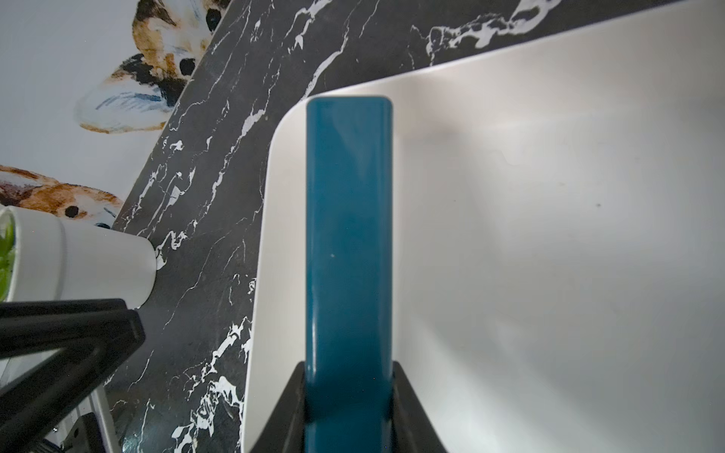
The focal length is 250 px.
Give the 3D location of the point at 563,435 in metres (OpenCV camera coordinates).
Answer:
(0.085, 0.078, 0.103)

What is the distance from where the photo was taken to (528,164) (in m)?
0.119

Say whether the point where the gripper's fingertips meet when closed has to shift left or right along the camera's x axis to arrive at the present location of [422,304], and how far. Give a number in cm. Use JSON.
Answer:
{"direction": "right", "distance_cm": 3.5}

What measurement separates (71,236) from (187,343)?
0.116m

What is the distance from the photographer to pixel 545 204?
0.375 feet

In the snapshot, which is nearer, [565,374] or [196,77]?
[565,374]

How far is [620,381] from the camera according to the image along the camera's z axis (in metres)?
0.097

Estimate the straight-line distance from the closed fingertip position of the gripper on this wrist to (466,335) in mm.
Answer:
60

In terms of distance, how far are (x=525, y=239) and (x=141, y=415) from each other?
0.325m

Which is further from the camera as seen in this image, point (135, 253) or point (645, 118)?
point (135, 253)

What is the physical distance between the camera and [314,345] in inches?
2.78

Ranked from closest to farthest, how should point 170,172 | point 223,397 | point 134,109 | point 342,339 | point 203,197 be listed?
point 342,339
point 223,397
point 203,197
point 170,172
point 134,109

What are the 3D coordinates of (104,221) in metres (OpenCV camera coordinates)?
(-0.349, -0.009, 0.354)

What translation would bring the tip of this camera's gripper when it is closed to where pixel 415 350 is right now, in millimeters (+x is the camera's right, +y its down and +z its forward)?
(31, 8, 36)

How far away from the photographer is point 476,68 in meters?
0.101

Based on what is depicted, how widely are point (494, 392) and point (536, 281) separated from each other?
50 mm

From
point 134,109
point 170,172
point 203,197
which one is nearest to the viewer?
point 203,197

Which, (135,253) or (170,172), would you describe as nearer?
(135,253)

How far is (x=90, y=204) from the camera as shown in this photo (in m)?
0.335

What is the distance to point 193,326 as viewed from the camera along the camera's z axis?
211 mm

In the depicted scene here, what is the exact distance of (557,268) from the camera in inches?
4.33

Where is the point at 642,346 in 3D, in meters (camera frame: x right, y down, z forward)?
(0.109, 0.042, 0.096)

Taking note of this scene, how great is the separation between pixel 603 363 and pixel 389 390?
94mm

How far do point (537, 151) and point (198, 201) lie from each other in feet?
0.832

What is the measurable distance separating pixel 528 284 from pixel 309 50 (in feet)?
0.665

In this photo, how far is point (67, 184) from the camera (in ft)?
1.030

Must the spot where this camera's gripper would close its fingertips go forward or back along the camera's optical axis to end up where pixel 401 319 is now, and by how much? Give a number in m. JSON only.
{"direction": "forward", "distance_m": 0.041}
